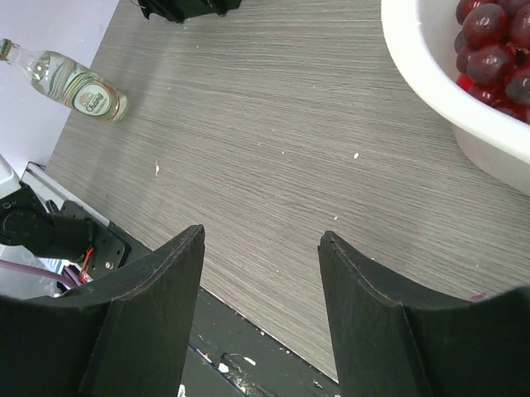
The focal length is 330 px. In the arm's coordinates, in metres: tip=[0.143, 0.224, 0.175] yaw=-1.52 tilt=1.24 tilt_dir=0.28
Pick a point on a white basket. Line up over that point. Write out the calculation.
White basket: at (420, 28)
Spot straight below the gripper: (363, 265)
Error right in the image ≈ 0.077 m
Error up in the image ≈ 0.096 m
Image right, in the arm's axes = (cos(yaw), sin(yaw)) = (cos(-1.52), sin(-1.52)) = (0.051, -0.999)
Image up, in the arm's axes = (-sin(yaw), cos(yaw)) = (0.999, 0.051)
Move = error right · image right + error up · image up = 0.077 · (0.051, -0.999) + 0.096 · (0.999, 0.051) = (0.100, -0.072) m
New position = tip + move = (0.143, 0.224) + (0.100, -0.072) = (0.243, 0.152) m
Distance to move = √(0.100² + (-0.072)²) = 0.123 m
Lined up to begin with (within 0.02 m)? 0.123 ≥ 0.02, so no
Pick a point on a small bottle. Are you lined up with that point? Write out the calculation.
Small bottle: at (54, 74)
Spot straight below the gripper: (363, 265)
Error right in the image ≈ -0.362 m
Error up in the image ≈ 0.260 m
Image right, in the arm's axes = (cos(yaw), sin(yaw)) = (cos(-1.52), sin(-1.52)) = (0.051, -0.999)
Image up, in the arm's axes = (-sin(yaw), cos(yaw)) = (0.999, 0.051)
Move = error right · image right + error up · image up = -0.362 · (0.051, -0.999) + 0.260 · (0.999, 0.051) = (0.241, 0.375) m
New position = tip + move = (0.143, 0.224) + (0.241, 0.375) = (0.384, 0.599) m
Distance to move = √(0.241² + 0.375²) = 0.446 m
Lined up (within 0.02 m)? 0.446 ≥ 0.02, so no
